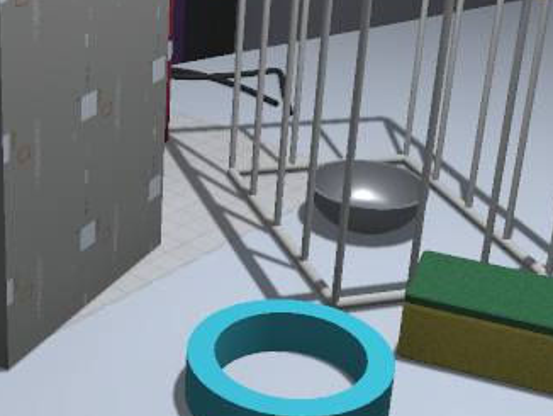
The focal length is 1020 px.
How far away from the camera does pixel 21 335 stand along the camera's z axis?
520mm

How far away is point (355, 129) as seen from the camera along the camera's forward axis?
0.544 meters

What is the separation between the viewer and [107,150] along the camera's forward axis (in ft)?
1.832

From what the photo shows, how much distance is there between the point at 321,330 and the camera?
54.3 centimetres

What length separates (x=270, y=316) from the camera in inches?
21.35

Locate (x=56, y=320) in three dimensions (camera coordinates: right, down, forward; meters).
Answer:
(-0.118, 0.060, 0.550)

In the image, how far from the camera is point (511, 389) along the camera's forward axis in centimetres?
53.7

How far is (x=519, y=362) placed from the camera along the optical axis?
1.747ft

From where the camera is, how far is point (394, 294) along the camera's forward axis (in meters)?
0.602

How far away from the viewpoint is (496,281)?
558mm
